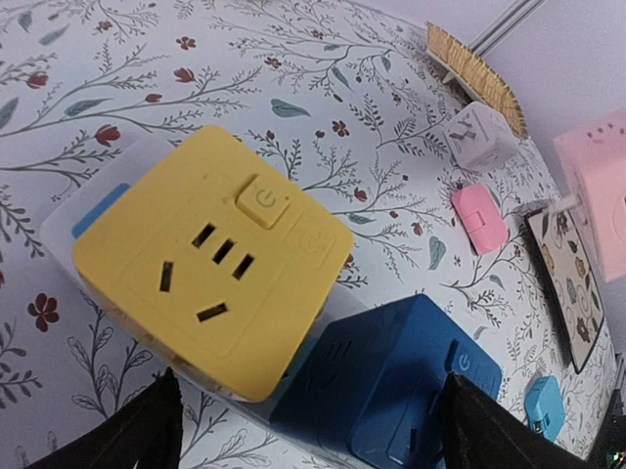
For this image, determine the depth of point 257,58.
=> Approximately 24.8 centimeters.
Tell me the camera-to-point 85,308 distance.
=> Approximately 12.9 centimeters.
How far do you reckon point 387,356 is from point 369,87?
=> Approximately 27.8 centimeters.
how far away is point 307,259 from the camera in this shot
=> Approximately 9.0 centimeters.
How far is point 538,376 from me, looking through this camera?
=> Approximately 26.5 centimeters.
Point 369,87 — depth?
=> Approximately 30.3 centimeters.
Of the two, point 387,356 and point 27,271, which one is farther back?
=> Point 27,271.
